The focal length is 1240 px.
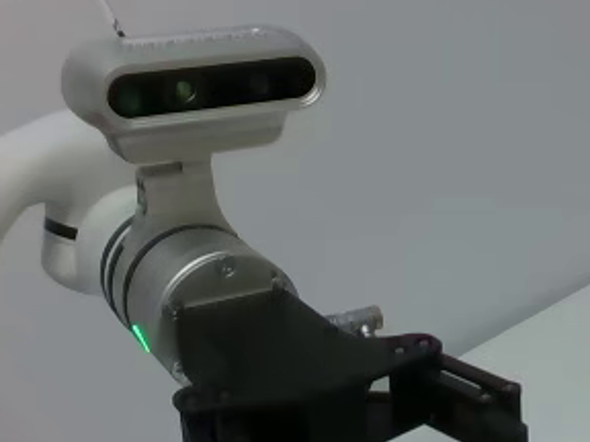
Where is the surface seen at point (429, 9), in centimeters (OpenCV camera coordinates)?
(9.4, -14.9, 87.7)

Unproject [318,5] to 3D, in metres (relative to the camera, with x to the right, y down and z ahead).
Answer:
(0.017, -0.149, 0.868)

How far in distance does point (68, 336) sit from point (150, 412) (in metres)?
0.077

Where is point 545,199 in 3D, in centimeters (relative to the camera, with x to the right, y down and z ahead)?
(18.5, -1.6, 90.5)

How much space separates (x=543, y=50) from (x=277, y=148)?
20.5 cm

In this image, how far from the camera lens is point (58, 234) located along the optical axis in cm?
55.9

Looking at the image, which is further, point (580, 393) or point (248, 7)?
point (248, 7)

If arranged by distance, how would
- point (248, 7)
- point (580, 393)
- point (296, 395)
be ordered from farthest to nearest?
point (248, 7) → point (580, 393) → point (296, 395)

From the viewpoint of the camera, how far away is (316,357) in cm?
40.0

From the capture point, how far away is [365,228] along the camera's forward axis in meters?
0.894

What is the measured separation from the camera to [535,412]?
72.1 cm

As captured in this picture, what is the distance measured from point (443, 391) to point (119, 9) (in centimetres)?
51.9

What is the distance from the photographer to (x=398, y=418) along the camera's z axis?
40.7 centimetres

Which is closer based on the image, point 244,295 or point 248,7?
point 244,295

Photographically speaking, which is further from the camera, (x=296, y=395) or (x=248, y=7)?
(x=248, y=7)

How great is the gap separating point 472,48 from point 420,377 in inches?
20.28

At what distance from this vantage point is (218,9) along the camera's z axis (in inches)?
33.93

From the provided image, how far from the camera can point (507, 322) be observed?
91.6 cm

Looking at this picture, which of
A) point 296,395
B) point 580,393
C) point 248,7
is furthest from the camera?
point 248,7

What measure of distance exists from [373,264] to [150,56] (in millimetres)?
500

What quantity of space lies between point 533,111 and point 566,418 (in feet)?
0.921

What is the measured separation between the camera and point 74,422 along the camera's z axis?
878mm

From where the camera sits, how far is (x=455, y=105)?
0.888 meters
